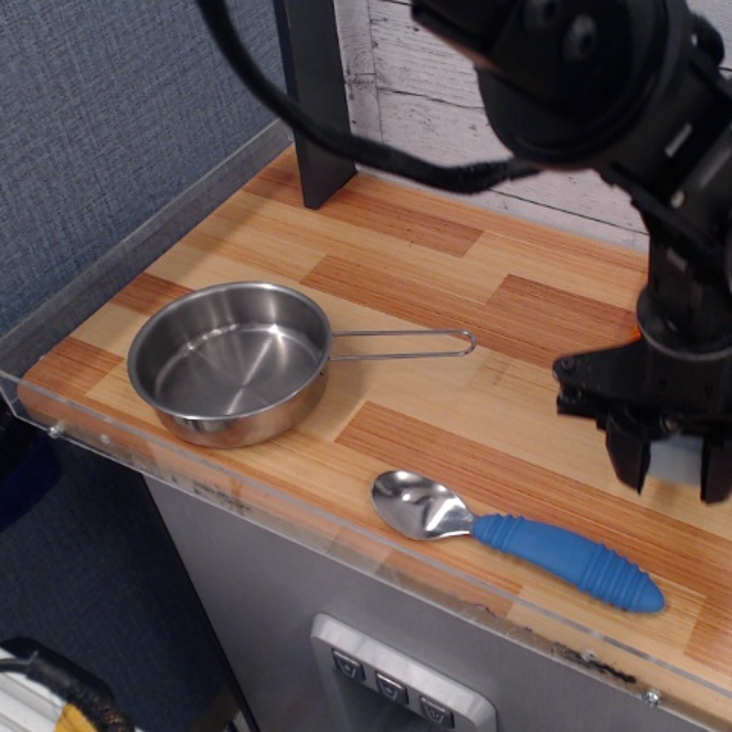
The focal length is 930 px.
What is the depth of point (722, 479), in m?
0.37
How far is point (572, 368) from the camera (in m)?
0.36
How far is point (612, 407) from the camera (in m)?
0.36
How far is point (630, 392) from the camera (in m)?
0.35
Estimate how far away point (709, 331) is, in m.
0.29
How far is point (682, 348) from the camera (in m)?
0.30
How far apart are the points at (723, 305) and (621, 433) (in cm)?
8.9
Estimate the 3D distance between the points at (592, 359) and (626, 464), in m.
0.05
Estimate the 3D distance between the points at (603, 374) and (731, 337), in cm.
6.4
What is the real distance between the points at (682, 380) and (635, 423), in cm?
3.9
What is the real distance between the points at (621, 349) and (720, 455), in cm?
5.5
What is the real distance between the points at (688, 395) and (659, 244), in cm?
7.1
